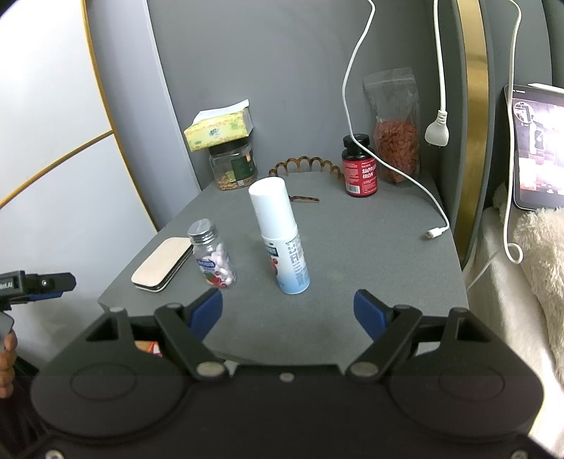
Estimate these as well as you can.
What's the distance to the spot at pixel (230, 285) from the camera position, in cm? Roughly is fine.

31 cm or so.

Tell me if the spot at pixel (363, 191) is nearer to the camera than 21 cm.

No

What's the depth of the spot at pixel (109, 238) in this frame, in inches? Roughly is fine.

That's 18 in.

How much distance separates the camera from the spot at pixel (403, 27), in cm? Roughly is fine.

Depth: 37 cm.

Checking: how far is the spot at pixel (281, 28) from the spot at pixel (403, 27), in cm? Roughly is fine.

25 cm

